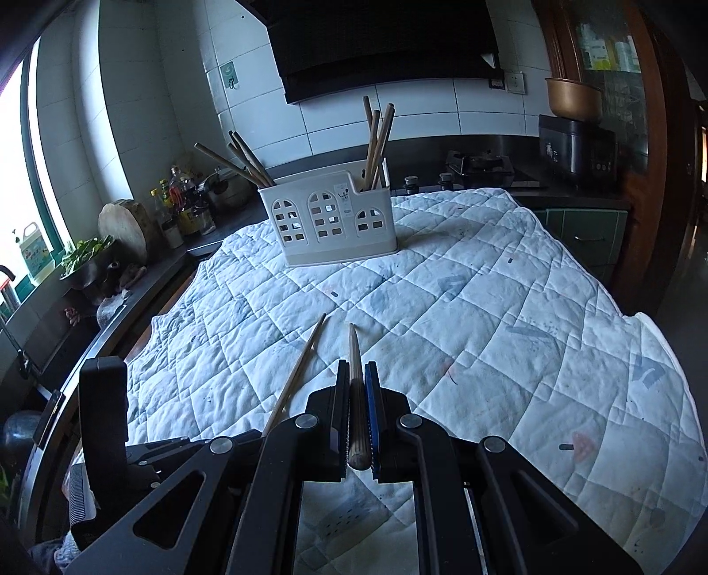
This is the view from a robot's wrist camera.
Question: Along the viewing direction, how far away is the point at x=476, y=183? Reply in plain English.
Answer: The point at x=476, y=183 has a depth from the camera of 71.3 centimeters.

Question: distance the point at x=325, y=405 and the point at x=255, y=127
Reply in plain English.
Answer: In the real scene, the point at x=325, y=405 and the point at x=255, y=127 are separated by 130.4 centimeters, point to point.

Question: Estimate depth: the point at x=335, y=169. Reply in plain English.
Answer: The point at x=335, y=169 sits 39.6 centimeters from the camera.

